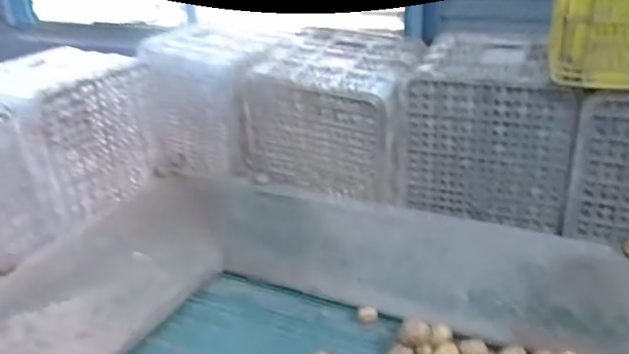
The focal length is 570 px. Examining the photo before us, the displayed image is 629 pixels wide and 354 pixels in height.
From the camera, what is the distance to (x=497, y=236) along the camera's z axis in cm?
116.4

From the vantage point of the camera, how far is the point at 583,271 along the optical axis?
1045mm

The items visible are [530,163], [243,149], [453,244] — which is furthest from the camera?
[243,149]

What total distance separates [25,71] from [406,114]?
878mm

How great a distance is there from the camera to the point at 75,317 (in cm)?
104.7

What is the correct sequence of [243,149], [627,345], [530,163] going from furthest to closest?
1. [243,149]
2. [530,163]
3. [627,345]

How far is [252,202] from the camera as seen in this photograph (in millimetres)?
1393

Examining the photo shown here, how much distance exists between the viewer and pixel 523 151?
42.48 inches

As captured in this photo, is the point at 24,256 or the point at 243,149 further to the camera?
the point at 243,149

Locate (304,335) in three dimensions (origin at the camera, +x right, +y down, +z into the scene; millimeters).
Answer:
(-20, 314, 1129)

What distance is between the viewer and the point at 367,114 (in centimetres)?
113.5

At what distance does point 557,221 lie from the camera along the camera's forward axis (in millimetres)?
1092

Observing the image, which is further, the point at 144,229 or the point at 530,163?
the point at 144,229

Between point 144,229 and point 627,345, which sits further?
point 144,229

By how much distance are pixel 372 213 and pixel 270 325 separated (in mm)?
326

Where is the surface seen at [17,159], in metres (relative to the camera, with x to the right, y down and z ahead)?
(-0.576, -0.035, 1.104)

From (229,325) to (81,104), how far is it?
0.563m

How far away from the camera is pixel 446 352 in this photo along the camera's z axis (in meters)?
1.002

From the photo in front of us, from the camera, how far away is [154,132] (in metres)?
1.398

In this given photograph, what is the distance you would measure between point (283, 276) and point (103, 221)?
448 mm

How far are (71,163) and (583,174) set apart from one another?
40.13 inches

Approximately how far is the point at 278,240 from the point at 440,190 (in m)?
0.423

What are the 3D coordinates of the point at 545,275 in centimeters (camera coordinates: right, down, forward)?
(44.3, 18.8, 109.5)
